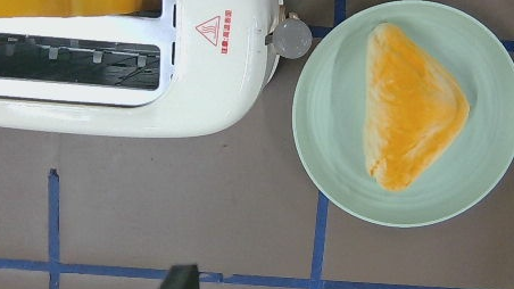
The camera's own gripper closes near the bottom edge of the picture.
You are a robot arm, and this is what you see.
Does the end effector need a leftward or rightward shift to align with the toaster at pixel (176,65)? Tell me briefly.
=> Easy: left.
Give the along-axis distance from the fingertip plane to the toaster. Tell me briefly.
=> About 15.4 cm.
